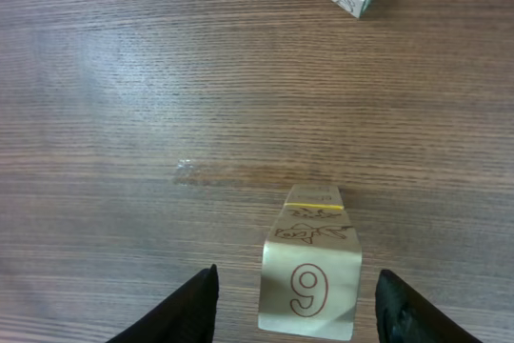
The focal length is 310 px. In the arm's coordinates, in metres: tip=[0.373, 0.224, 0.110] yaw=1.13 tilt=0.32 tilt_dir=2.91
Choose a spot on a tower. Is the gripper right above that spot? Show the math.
Tower: at (311, 274)
Going straight down, the gripper lands at: (296, 284)
Gap right in the picture ≈ 0.005 m
Gap up in the picture ≈ 0.004 m
Picture right, in the arm's axes = (cos(yaw), sin(yaw)) = (cos(1.13), sin(1.13)) = (0.427, 0.904)
Picture up, in the arm's axes = (-sin(yaw), cos(yaw)) = (-0.904, 0.427)
Move = gap right × picture right + gap up × picture up = 0.005 × (0.427, 0.904) + 0.004 × (-0.904, 0.427) = (-0.001, 0.006) m
New position = tip + move = (0.373, 0.224) + (-0.001, 0.006) = (0.372, 0.230) m
Distance to move = √((-0.001)² + 0.006²) = 0.006 m
Lined up (within 0.02 m)? 0.006 < 0.02, so yes
